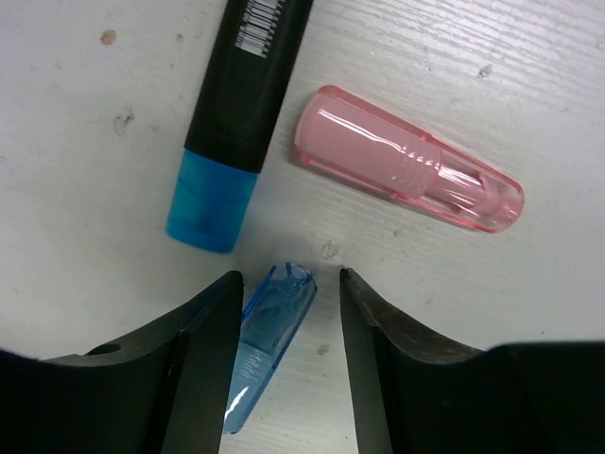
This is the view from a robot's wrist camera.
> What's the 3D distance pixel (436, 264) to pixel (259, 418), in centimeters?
10.9cm
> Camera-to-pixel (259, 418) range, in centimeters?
17.6cm
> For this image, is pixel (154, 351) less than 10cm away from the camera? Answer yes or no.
Yes
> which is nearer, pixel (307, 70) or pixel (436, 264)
Pixel (307, 70)
